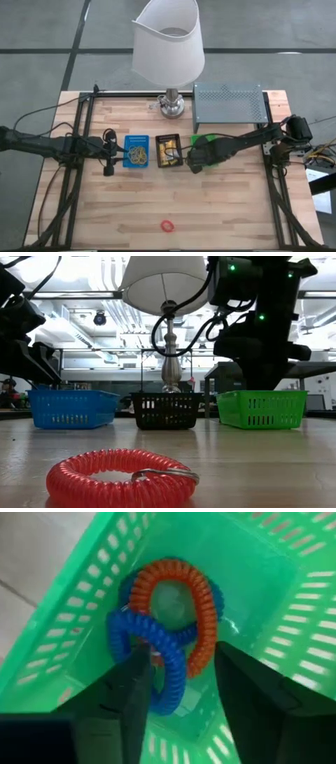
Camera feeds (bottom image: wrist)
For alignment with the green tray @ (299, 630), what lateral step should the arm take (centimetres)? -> 5.9 cm to the right
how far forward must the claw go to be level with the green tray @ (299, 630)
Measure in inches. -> 1.2 in
